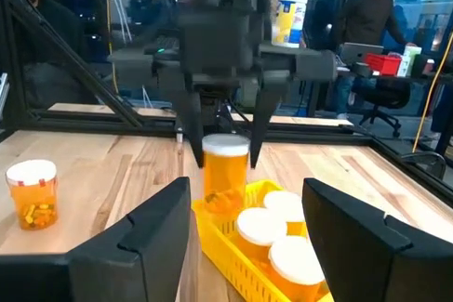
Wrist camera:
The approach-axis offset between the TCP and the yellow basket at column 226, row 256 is 12 centimetres.
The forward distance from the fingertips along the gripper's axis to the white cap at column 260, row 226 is 13 centimetres.
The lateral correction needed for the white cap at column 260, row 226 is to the right.
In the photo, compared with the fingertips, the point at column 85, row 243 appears lower.
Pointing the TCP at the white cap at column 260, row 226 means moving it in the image down.
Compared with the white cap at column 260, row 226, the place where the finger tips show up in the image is higher.
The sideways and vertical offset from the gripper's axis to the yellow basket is 1 centimetre left and 14 centimetres down.
